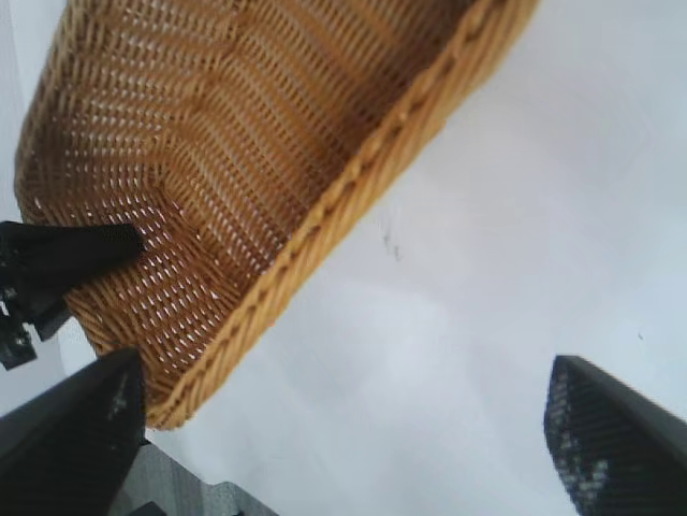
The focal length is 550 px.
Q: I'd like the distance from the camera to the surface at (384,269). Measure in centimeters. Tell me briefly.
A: Roughly 31.1 centimeters.
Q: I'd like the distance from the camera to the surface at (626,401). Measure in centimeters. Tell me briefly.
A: Roughly 9.7 centimeters.
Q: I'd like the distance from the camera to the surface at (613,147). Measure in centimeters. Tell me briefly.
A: Roughly 22.2 centimeters.
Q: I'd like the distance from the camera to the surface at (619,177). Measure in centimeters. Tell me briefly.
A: Roughly 22.1 centimeters.
